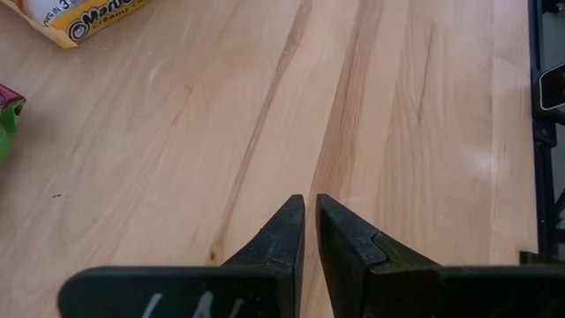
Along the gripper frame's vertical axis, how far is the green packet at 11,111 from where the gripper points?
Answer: 0.031 m up
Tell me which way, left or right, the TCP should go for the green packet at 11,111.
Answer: left
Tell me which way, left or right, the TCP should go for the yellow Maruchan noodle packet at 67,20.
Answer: left
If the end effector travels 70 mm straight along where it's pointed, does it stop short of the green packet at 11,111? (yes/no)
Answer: no
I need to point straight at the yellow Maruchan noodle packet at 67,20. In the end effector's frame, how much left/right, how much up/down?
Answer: 0.134 m left and 0.076 m up
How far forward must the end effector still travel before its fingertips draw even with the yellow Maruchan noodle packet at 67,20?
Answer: 0.082 m
